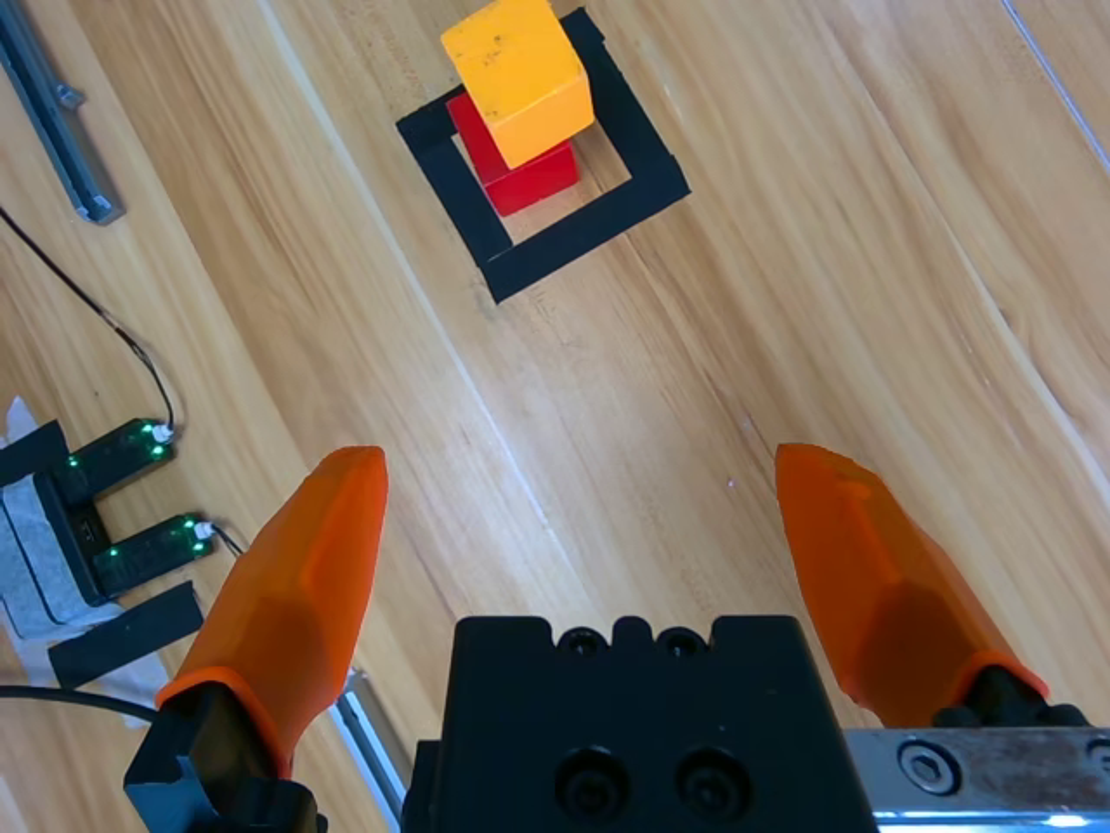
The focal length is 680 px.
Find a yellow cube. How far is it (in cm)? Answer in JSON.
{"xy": [517, 65], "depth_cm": 23.7}
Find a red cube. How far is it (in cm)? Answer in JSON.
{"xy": [548, 174], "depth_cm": 29.4}
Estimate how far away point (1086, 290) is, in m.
0.286
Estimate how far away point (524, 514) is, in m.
0.316
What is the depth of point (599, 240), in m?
0.312
